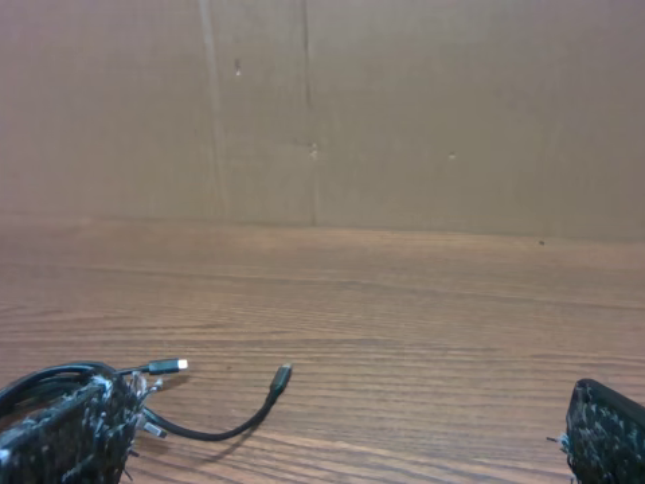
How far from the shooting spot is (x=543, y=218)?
573mm

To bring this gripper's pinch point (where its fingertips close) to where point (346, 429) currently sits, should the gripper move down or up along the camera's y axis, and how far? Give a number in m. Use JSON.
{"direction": "down", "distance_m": 0.102}

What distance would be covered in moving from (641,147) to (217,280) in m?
0.547

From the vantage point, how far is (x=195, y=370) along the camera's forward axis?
38.8cm

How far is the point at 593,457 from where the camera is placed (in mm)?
82

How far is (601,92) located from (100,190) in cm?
74.1

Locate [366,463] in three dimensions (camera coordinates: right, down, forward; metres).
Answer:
(0.030, 0.148, 0.291)

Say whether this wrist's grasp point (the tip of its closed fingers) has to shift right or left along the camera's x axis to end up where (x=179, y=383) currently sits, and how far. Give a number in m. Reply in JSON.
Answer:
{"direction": "left", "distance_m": 0.126}

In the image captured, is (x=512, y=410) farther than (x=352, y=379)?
No

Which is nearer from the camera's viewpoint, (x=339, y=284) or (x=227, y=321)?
(x=227, y=321)

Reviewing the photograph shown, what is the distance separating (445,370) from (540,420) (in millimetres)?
82

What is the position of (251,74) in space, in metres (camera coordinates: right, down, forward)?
(-0.094, -0.227, 0.598)

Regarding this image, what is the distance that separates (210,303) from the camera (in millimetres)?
487

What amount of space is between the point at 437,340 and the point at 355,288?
12.2 centimetres

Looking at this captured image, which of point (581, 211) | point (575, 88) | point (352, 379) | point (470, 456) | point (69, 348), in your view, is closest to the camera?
point (470, 456)

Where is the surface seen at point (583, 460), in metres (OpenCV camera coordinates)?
(0.054, 0.045, 0.085)

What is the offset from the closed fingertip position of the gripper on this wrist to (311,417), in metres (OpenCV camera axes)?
(-0.016, 0.098, 0.235)

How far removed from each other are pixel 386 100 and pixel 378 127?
1.44 inches

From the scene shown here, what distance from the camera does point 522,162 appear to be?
55.3 centimetres

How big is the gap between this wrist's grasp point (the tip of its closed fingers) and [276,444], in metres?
0.246

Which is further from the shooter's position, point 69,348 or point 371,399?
point 69,348

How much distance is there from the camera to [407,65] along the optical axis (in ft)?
1.784

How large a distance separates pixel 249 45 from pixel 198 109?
0.394 ft

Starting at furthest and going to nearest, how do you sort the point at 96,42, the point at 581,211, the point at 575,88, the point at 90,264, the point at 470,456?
the point at 96,42
the point at 90,264
the point at 581,211
the point at 575,88
the point at 470,456

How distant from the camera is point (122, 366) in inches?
15.79

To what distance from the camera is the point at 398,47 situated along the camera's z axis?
1.766ft

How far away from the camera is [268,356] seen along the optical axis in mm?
397
